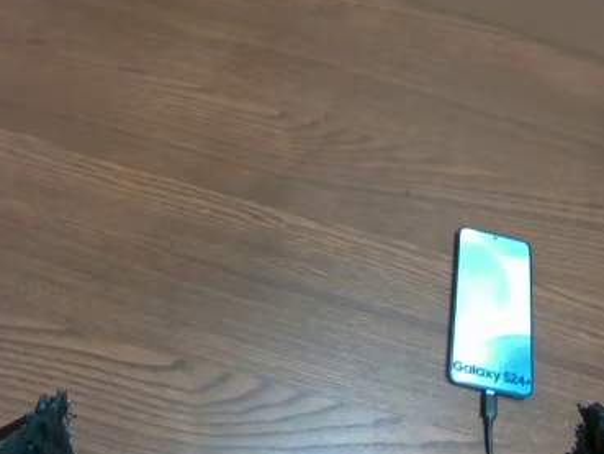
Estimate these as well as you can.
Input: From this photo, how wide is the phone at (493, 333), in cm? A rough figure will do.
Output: 7 cm
